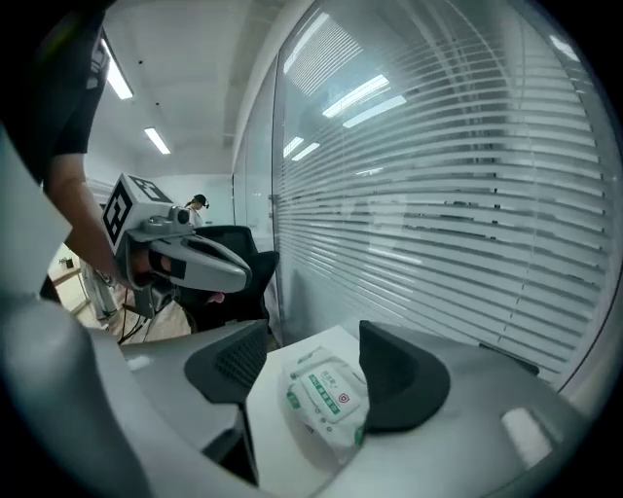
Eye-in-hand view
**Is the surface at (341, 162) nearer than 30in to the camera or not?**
Yes.

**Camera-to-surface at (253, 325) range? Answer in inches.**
3.2in.

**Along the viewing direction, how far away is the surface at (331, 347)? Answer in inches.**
13.0in.

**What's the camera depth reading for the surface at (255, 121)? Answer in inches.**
44.5in.

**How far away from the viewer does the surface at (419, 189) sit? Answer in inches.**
9.2in.

